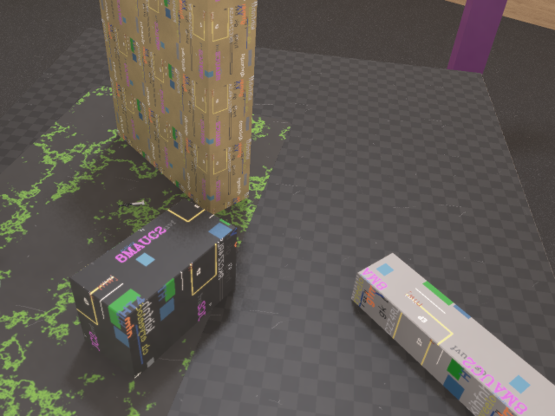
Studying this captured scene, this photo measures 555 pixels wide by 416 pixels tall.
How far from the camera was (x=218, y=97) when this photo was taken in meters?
0.503

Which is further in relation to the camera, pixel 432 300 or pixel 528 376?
pixel 432 300

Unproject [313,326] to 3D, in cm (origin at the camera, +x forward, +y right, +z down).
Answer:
(48.8, 3.2, 10.4)

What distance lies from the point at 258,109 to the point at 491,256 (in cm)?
36.4

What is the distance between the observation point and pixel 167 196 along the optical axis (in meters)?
0.609

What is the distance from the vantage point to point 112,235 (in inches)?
21.92

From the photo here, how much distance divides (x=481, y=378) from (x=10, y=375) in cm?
36.2

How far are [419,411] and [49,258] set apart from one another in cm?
35.9

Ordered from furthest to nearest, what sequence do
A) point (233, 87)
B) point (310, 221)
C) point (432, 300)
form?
point (310, 221)
point (233, 87)
point (432, 300)

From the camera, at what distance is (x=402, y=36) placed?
8.469 feet

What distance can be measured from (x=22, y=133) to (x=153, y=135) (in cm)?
19.0

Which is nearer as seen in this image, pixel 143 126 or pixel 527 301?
pixel 527 301

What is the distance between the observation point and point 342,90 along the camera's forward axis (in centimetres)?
82.1

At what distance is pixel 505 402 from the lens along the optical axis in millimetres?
402

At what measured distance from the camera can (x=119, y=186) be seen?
2.020ft

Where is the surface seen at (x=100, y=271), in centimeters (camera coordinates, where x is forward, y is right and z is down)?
(41.8, -13.4, 4.8)

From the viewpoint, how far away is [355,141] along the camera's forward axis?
71.8cm
